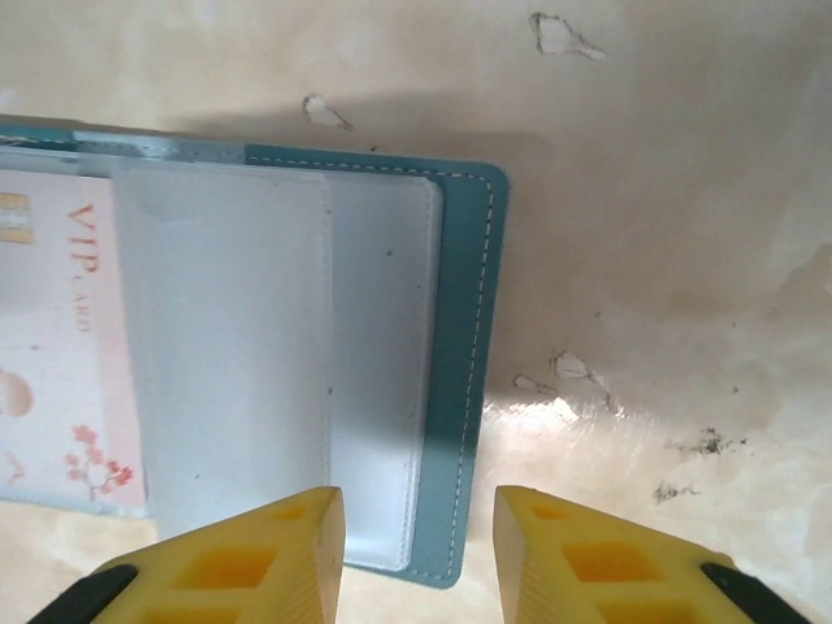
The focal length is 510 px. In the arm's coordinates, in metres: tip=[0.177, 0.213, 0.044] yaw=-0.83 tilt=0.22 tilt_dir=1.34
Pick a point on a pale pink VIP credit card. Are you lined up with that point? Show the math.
Pale pink VIP credit card: at (70, 451)
Going straight down, the gripper lands at: (435, 421)
Offset right in the picture ≈ -0.096 m
Offset up in the picture ≈ -0.011 m
Picture right, in the arm's axes = (cos(yaw), sin(yaw)) = (cos(-0.83), sin(-0.83)) = (0.675, -0.738)
Picture up, in the arm's axes = (-sin(yaw), cos(yaw)) = (0.738, 0.675)
Move = offset right × picture right + offset up × picture up = -0.096 × (0.675, -0.738) + (-0.011) × (0.738, 0.675) = (-0.073, 0.063) m
Target = tip + move = (0.177, 0.213) + (-0.073, 0.063) = (0.104, 0.276) m
Distance to move = √((-0.073)² + 0.063²) = 0.096 m
Lined up (within 0.02 m)? 0.096 ≥ 0.02, so no
